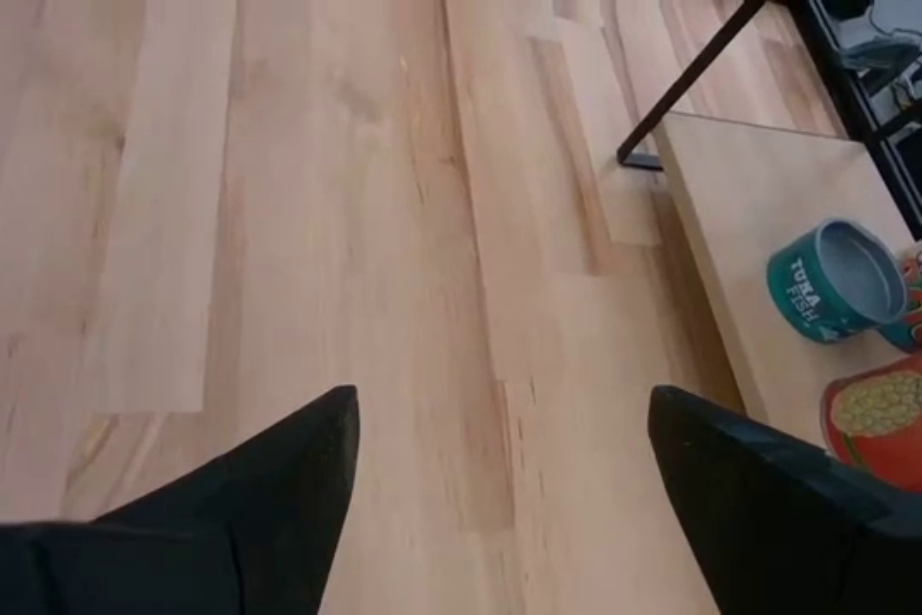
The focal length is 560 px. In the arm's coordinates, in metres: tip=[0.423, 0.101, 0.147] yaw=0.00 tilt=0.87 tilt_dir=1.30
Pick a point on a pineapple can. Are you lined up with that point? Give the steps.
Pineapple can: at (914, 415)
Where the gripper would land if lowered straight down: (375, 509)
Offset right in the image ~ 0.227 m
Offset up in the image ~ 0.038 m
Image right, in the arm's axes = (cos(yaw), sin(yaw)) = (cos(0.00), sin(0.00)) = (1.000, 0.000)
Image up, in the arm's axes = (-sin(yaw), cos(yaw)) = (0.000, 1.000)
Move = offset right * image right + offset up * image up = 0.227 * (1.000, 0.000) + 0.038 * (0.000, 1.000) = (0.227, 0.038) m
Goal = tip + move = (0.423, 0.101) + (0.227, 0.038) = (0.650, 0.139) m
Length of the move = sqrt(0.227**2 + 0.038**2) = 0.230 m
Lined up (within 0.02 m)? 0.230 >= 0.02, so no
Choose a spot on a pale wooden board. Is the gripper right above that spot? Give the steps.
Pale wooden board: at (151, 313)
Where the gripper would land if lowered straight down: (375, 509)
Offset right in the image ~ -0.109 m
Offset up in the image ~ 0.079 m
Image right, in the arm's axes = (cos(yaw), sin(yaw)) = (cos(0.00), sin(0.00)) = (1.000, 0.000)
Image up, in the arm's axes = (-sin(yaw), cos(yaw)) = (0.000, 1.000)
Move = offset right * image right + offset up * image up = -0.109 * (1.000, 0.000) + 0.079 * (0.000, 1.000) = (-0.109, 0.079) m
Goal = tip + move = (0.423, 0.101) + (-0.109, 0.079) = (0.314, 0.180) m
Length of the move = sqrt((-0.109)**2 + 0.079**2) = 0.135 m
Lined up (within 0.02 m)? 0.135 >= 0.02, so no
